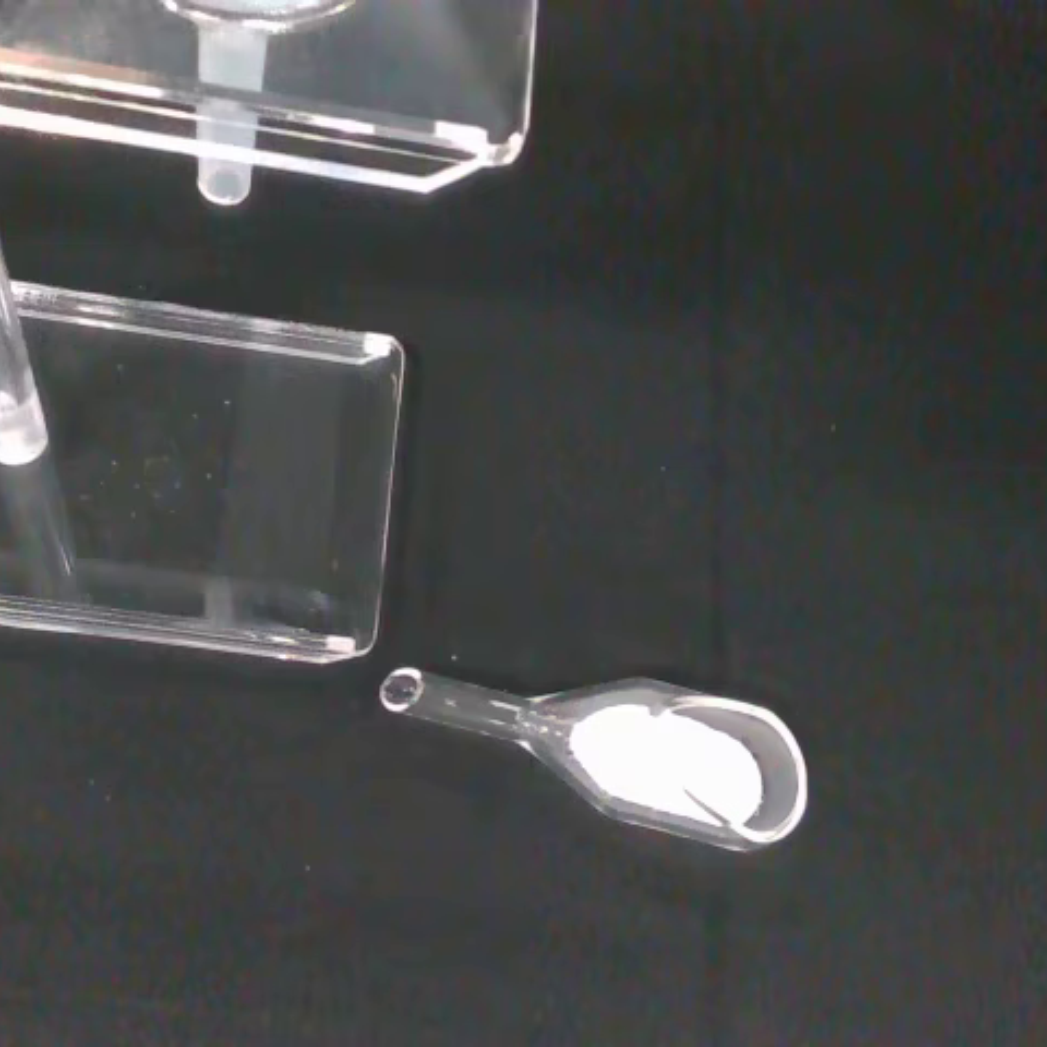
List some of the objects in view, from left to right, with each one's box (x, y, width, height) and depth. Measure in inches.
clear glass scoop: [382, 667, 425, 184]; 13.4 in
white powder: [569, 705, 194, 120]; 13.3 in

